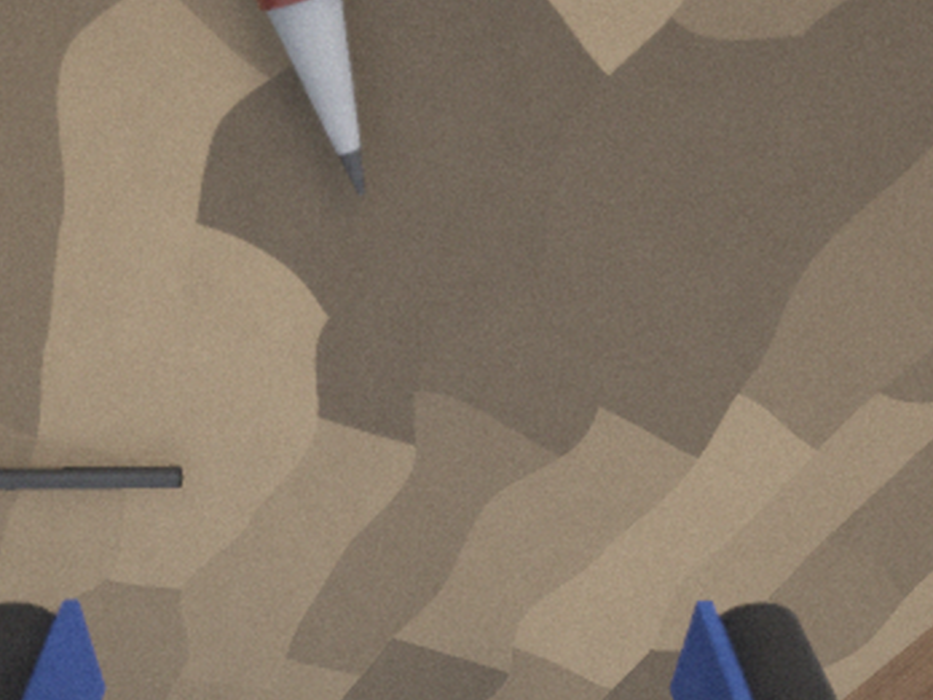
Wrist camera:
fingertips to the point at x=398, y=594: 81 millimetres
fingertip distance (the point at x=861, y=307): 103 millimetres
